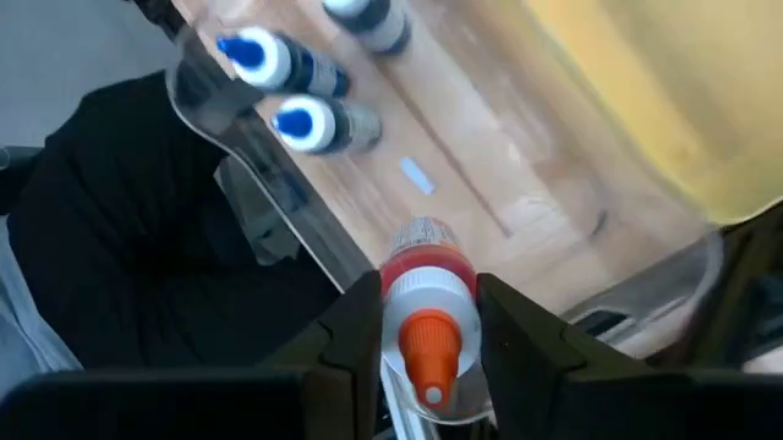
If a robot cleared objects in order of distance from the camera, nearest first, would the orange-tipped sauce bottle at (431, 341) be cleared before the small sauce bottle at (278, 66)?
yes
To approach the small sauce bottle at (278, 66) from the side away from the orange-tipped sauce bottle at (431, 341), do I come in from the left or right, in the camera view?
left
To widen the gap between the small sauce bottle at (278, 66) and the orange-tipped sauce bottle at (431, 341) by moving only the small sauce bottle at (278, 66), should it be shoved right or left in the image?
left
